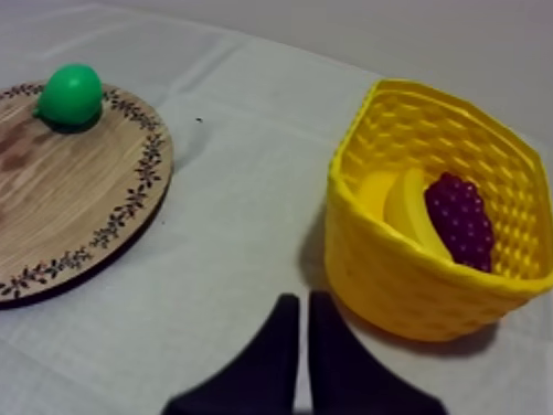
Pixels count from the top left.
**Question:** Would you say the banana seen at (406, 203) sits under 17 centimeters away from the camera?
**Answer:** no

**Question:** Identify whichever of the surface at (205, 33) and the surface at (213, 96) lies farther from the camera.
**Answer:** the surface at (205, 33)

**Question:** What's the depth of the surface at (379, 189) in this frame?
**Answer:** approx. 40.7 centimeters

**Question:** Depth estimate for the surface at (118, 245), please.
**Answer:** approx. 30.8 centimeters

**Question:** Please tell me the depth of the surface at (282, 149) as seen from the camera.
**Answer:** approx. 44.0 centimeters

